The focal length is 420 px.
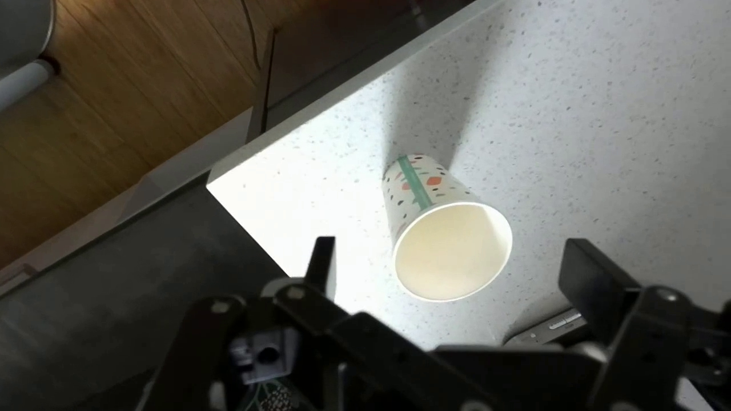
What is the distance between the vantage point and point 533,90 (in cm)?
36.2

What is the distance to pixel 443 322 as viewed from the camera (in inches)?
19.27

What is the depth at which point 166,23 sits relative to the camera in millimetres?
1085

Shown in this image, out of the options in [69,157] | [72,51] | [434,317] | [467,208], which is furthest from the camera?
[69,157]

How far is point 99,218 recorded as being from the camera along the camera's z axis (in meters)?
1.060

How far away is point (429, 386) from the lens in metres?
0.073

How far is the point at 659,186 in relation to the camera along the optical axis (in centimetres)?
44.2

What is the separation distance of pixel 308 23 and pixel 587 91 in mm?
748

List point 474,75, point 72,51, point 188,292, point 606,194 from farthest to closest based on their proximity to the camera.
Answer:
point 72,51
point 188,292
point 606,194
point 474,75

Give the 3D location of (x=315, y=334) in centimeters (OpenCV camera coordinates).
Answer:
(-1.2, 2.9, 9.6)

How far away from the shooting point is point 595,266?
13.7 centimetres

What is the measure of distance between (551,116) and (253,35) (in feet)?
3.046

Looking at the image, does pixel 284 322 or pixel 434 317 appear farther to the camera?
pixel 434 317

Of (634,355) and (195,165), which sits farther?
(195,165)

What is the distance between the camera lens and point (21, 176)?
47.83 inches

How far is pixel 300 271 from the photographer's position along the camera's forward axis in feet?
1.365

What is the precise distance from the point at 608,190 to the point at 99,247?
2.759 feet

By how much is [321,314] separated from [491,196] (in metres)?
0.336

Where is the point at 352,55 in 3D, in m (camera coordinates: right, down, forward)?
(-0.019, -0.181, 0.500)

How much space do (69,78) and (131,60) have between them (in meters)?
0.168

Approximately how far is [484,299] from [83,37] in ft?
3.857

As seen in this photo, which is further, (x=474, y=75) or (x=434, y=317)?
(x=434, y=317)

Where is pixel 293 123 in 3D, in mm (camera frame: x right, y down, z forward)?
(-64, -71, 355)
